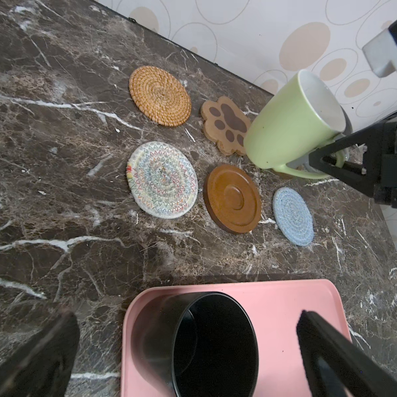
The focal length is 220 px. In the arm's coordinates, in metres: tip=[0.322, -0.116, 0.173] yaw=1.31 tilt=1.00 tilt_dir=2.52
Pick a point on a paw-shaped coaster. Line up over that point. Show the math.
Paw-shaped coaster: pixel (223, 123)
Where the gripper would land: (107, 318)
Gap right in the picture: about 0.160 m
Gap up in the picture: about 0.297 m
Picture right, in the arm's axes = (cos(yaw), sin(yaw)) = (cos(1.31), sin(1.31)) = (0.258, 0.966)
Picture up, in the arm's axes = (-sin(yaw), cos(yaw)) = (-0.966, 0.258)
Move = gap right * picture right + gap up * picture up = 0.160 * (0.258, 0.966) + 0.297 * (-0.966, 0.258) = (-0.246, 0.231) m
Goal = tip + move = (0.322, -0.116) + (-0.246, 0.231) = (0.076, 0.115) m
Distance to move = sqrt((-0.246)^2 + 0.231^2) = 0.337 m
Lined up to begin with (within 0.02 m)? 0.337 >= 0.02, so no
